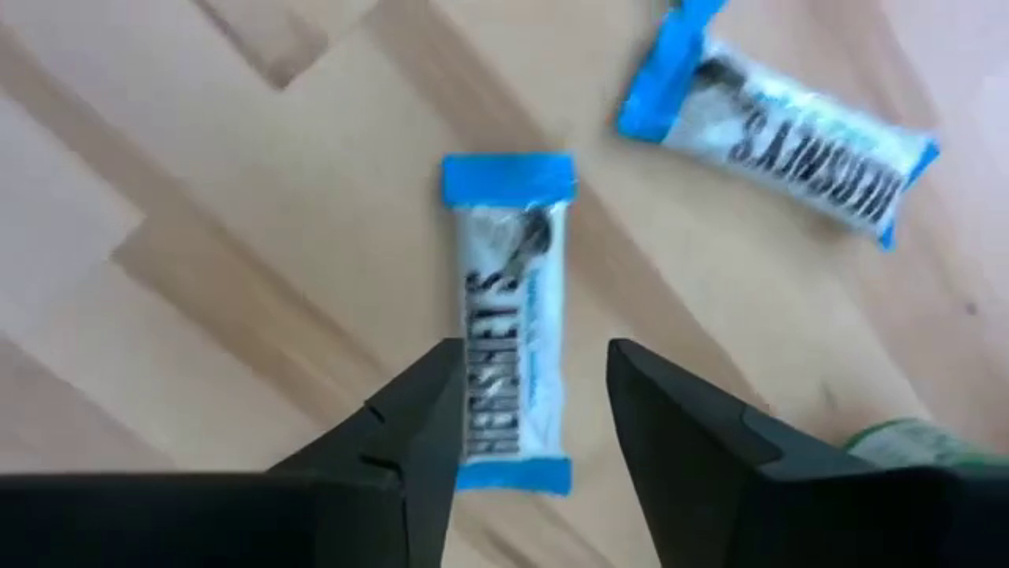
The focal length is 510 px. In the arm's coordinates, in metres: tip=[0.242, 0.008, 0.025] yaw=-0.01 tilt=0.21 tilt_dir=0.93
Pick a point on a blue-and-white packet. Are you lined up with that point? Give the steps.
Blue-and-white packet: pixel (508, 322)
Where the gripper would land: (532, 335)
Offset right in the picture ≈ -0.006 m
Offset up in the picture ≈ 0.004 m
Picture right, in the arm's axes = (cos(yaw), sin(yaw)) = (cos(-0.01), sin(-0.01)) = (1.000, -0.010)
Picture up, in the arm's axes = (-sin(yaw), cos(yaw)) = (0.010, 1.000)
Move = offset right × picture right + offset up × picture up = -0.006 × (1.000, -0.010) + 0.004 × (0.010, 1.000) = (-0.006, 0.004) m
Target = tip + move = (0.242, 0.008) + (-0.006, 0.004) = (0.236, 0.012) m
Length of the move = √((-0.006)² + 0.004²) = 0.007 m
Lined up (within 0.02 m)? 0.007 < 0.02, so yes
